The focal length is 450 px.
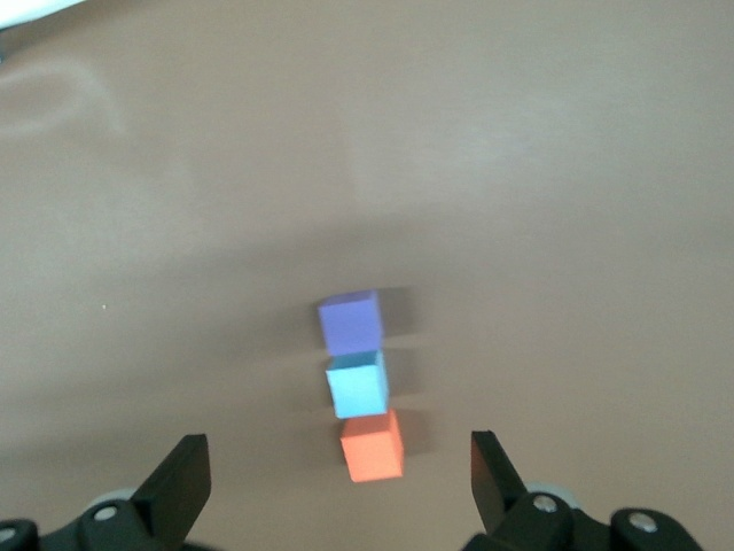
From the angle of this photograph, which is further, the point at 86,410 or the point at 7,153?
the point at 86,410

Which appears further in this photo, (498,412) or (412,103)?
(498,412)

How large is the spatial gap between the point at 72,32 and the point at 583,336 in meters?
0.732

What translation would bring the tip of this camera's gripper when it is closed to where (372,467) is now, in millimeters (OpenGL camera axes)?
(14, -175, -381)

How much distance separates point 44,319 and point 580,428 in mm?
756

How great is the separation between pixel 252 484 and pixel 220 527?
9.7cm

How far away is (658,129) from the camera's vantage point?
1.604 feet

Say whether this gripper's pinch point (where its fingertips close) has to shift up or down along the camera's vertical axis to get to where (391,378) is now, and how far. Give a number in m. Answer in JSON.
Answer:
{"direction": "down", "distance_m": 0.074}

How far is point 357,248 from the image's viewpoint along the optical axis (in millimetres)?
557

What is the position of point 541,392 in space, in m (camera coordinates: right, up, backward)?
(0.221, -0.147, -0.568)

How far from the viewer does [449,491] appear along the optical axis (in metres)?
0.613

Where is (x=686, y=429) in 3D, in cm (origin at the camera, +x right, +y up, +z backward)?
(40.1, -19.3, -55.6)

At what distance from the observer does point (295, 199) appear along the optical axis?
1.812 ft

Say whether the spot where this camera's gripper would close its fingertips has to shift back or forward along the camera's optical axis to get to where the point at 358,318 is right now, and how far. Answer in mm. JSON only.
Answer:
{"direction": "forward", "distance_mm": 351}

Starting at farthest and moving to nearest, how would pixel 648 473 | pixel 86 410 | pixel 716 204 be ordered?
pixel 86 410
pixel 648 473
pixel 716 204

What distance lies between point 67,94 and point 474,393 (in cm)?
64.7

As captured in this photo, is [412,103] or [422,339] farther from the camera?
[422,339]

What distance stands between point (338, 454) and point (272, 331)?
19.8cm

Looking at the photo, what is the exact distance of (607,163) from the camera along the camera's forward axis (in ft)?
1.649

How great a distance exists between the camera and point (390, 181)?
0.535m

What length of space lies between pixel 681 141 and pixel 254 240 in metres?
0.513

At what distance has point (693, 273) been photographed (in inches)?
20.34

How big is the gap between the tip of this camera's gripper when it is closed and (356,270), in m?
0.405

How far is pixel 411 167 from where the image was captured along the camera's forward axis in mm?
528

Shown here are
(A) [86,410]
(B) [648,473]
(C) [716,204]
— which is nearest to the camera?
(C) [716,204]

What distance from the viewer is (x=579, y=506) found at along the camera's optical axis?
0.594 meters

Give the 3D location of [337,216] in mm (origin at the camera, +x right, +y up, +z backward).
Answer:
(-40, 75, -551)
